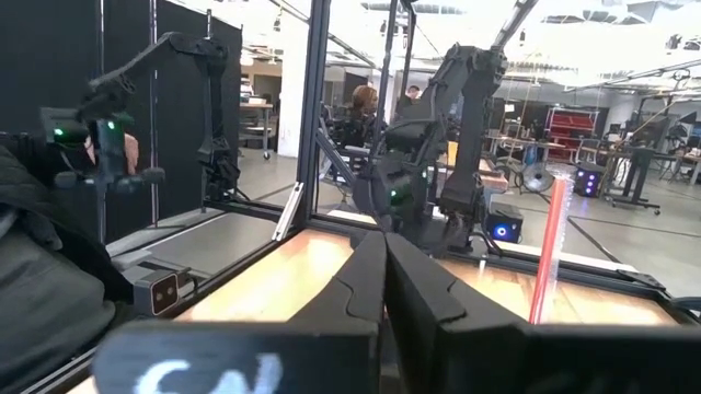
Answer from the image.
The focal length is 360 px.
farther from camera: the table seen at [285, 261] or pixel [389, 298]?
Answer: The table seen at [285, 261].
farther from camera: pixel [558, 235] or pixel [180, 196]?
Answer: Pixel [180, 196].
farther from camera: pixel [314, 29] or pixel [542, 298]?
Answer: Pixel [314, 29].
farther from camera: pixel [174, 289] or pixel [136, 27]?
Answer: Pixel [136, 27].
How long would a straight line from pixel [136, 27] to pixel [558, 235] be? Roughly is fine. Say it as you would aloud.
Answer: Two hundred seventy-three centimetres.
